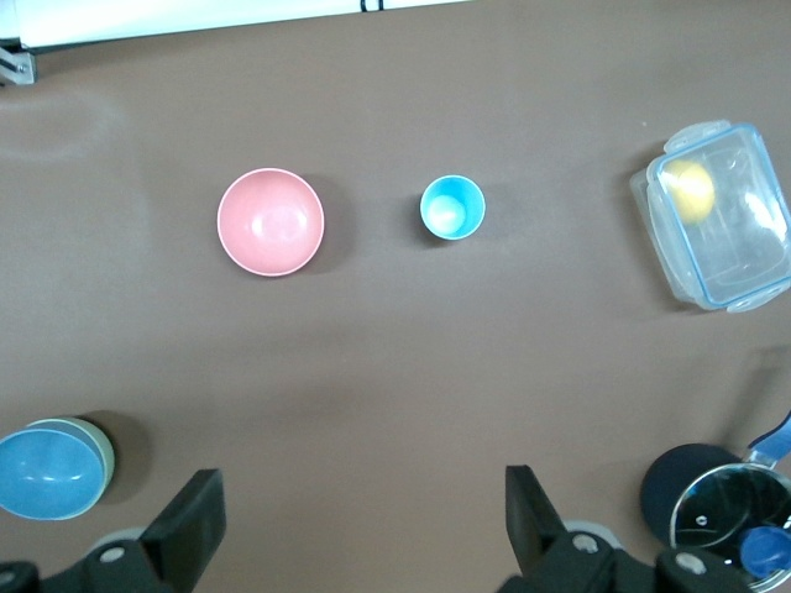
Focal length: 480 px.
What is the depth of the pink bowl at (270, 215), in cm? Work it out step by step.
True size ~ 13.8 cm
Opposite edges: (270, 168), (270, 276)
Size in pixels = 276 - 168 = 108 px
Distance from the camera = focal length * true size / size in pixels = 480 * 13.8 / 108 = 61.3 cm
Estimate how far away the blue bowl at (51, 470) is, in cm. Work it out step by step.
True size ~ 11.9 cm
Opposite edges: (53, 429), (53, 519)
Size in pixels = 519 - 429 = 90 px
Distance from the camera = focal length * true size / size in pixels = 480 * 11.9 / 90 = 63.5 cm
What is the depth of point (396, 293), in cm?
65.6
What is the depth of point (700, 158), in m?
0.592
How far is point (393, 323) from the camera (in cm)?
65.9
